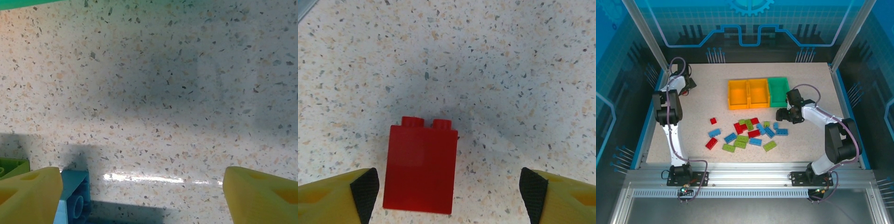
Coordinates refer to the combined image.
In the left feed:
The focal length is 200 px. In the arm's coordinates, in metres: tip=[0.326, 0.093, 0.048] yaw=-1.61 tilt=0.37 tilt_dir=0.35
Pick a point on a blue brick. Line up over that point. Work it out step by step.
Blue brick: at (76, 198)
Where the gripper would land: (150, 147)
Error right in the picture ≈ -0.045 m
Error up in the picture ≈ -0.030 m
Picture right, in the arm's axes = (cos(yaw), sin(yaw)) = (cos(-1.61), sin(-1.61)) = (-0.039, -0.999)
Picture up, in the arm's axes = (-sin(yaw), cos(yaw)) = (0.999, -0.039)
Move = error right * picture right + error up * picture up = -0.045 * (-0.039, -0.999) + (-0.030) * (0.999, -0.039) = (-0.028, 0.046) m
New position = tip + move = (0.326, 0.093) + (-0.028, 0.046) = (0.298, 0.139) m
Length of the move = sqrt((-0.028)^2 + 0.046^2) = 0.054 m
Lined up before the move (within 0.02 m)? 0.054 >= 0.02, so no
